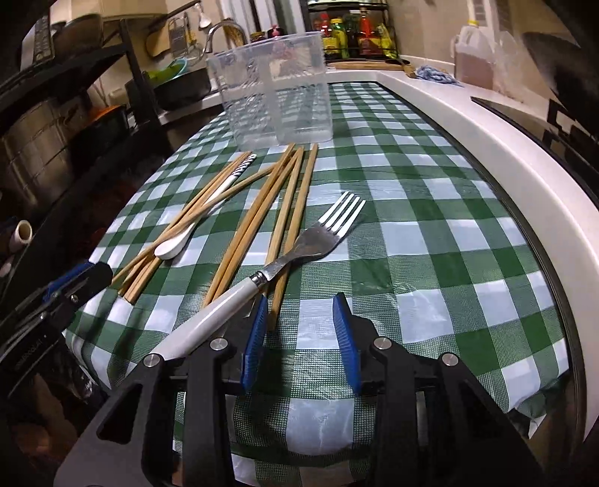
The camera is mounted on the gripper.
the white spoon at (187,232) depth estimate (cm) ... 19.1
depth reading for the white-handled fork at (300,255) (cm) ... 15.2
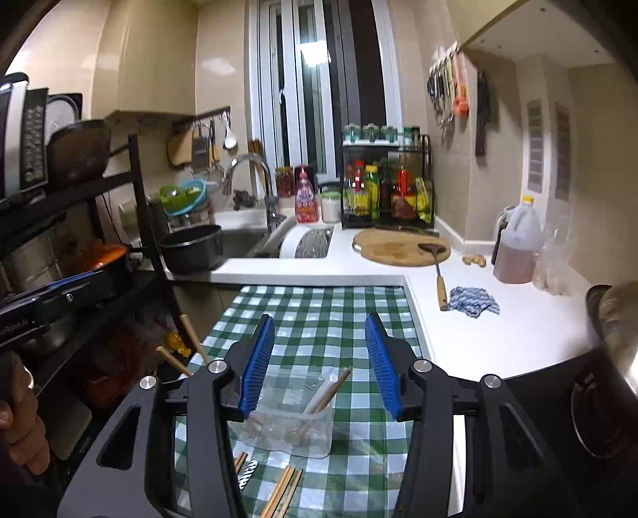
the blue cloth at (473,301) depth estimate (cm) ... 45.6
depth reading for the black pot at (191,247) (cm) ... 65.6
